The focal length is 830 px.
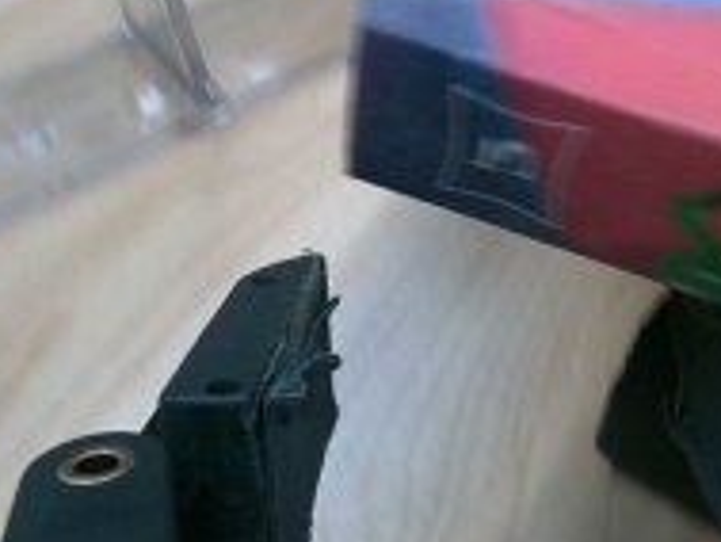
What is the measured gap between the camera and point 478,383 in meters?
0.158

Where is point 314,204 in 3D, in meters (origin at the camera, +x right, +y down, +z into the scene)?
(-0.010, -0.015, 0.195)

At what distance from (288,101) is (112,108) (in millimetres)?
45

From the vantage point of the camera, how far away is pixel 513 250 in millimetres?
180

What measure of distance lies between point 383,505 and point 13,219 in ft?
0.376

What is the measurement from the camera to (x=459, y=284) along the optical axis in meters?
0.175

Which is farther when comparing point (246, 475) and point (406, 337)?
point (406, 337)

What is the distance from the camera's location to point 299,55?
0.760 feet

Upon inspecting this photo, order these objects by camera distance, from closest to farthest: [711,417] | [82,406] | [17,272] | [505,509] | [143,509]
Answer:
[143,509] → [711,417] → [505,509] → [82,406] → [17,272]

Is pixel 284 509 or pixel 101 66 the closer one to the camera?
pixel 284 509

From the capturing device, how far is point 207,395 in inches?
3.10

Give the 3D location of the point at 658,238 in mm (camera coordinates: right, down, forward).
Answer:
(27, -3, 72)

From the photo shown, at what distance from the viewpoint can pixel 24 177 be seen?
0.692 ft

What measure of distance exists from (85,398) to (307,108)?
0.092 metres

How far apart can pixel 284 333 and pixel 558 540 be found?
7.3 cm

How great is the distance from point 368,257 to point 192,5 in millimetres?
112

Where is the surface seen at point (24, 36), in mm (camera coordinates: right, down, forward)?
(-93, -65, 250)

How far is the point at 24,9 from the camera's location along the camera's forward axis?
0.260 m

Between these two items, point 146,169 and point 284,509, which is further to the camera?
point 146,169

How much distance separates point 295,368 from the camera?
90mm

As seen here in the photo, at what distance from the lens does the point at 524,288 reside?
17.2 cm

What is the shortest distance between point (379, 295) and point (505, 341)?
0.029 m

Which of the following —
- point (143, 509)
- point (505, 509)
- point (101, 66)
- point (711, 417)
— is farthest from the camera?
point (101, 66)
